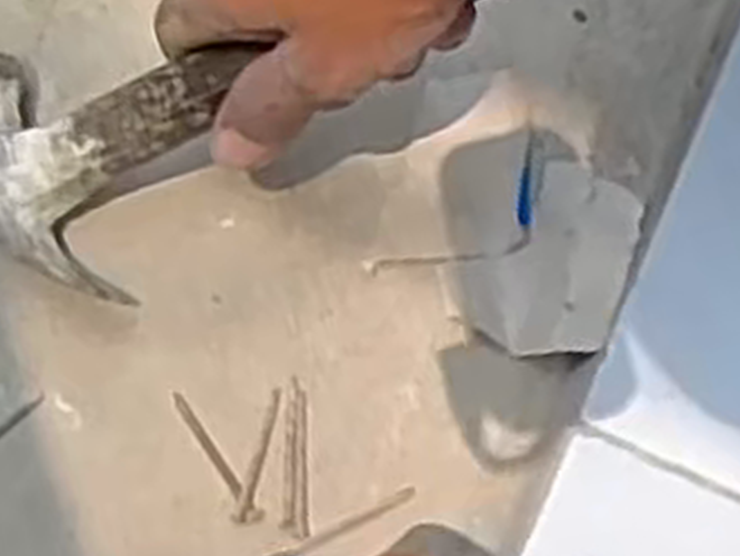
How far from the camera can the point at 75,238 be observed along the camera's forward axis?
20.79 inches

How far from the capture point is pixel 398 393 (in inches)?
20.36

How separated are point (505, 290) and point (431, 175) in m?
0.049

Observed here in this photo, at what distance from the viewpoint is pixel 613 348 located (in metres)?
0.494

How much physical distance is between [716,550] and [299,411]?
13.8 centimetres

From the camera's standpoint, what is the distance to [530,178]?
53.7cm

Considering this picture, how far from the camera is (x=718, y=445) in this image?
484mm

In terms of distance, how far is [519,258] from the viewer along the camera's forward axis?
0.535 metres

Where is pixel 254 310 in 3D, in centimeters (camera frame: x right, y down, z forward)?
(-4.0, 1.1, 52.5)

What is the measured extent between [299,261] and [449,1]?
0.460 ft

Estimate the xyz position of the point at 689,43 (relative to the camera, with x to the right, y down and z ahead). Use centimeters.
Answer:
(11.9, -8.7, 57.6)

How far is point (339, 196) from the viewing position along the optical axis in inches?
21.31

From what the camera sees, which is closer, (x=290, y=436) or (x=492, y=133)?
(x=290, y=436)

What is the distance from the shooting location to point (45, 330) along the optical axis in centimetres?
51.4

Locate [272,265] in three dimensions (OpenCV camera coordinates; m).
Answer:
(-0.034, -0.004, 0.530)

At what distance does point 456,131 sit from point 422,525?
145 millimetres

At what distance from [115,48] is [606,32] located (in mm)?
183

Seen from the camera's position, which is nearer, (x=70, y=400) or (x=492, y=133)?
(x=70, y=400)

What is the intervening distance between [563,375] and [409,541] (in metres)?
0.076

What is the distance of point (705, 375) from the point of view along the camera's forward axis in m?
0.493
